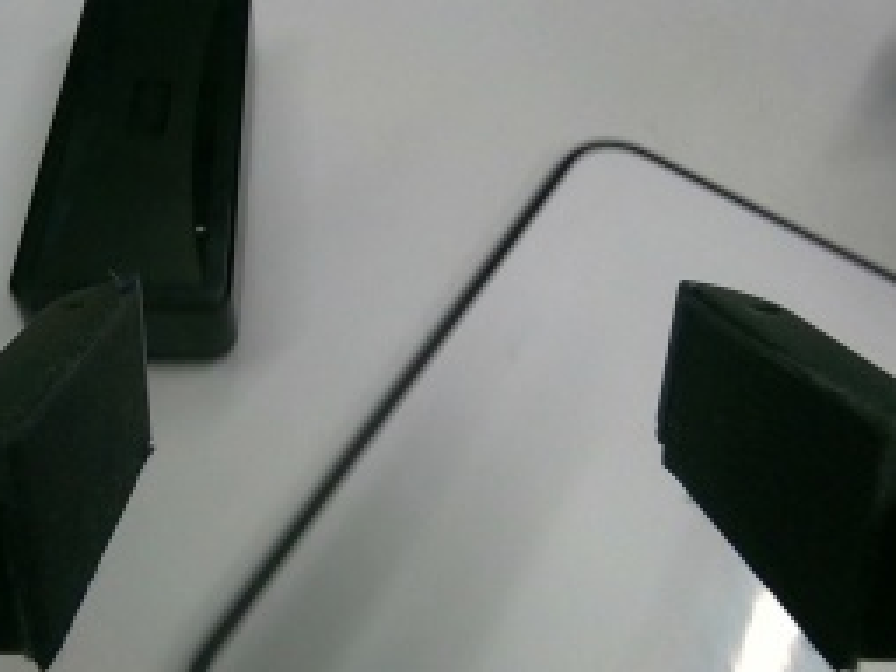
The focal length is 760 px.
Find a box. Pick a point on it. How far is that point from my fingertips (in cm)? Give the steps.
Where the fingertips would meet: at (404, 330), depth ≈ 11.4 cm
Box: at (141, 138), depth ≈ 19.6 cm
Forward = object depth - fingertip depth = 19.6 - 11.4 = 8.2 cm
Right of the fingertips ≈ -6.1 cm
Down from the fingertips ≈ -4.4 cm
Straight-line distance = √(forward² + right² + down²) = √(8.2² + (-6.1)² + (-4.4)²) = 11.1 cm
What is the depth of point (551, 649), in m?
0.158
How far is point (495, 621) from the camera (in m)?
0.160
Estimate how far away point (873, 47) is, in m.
0.287
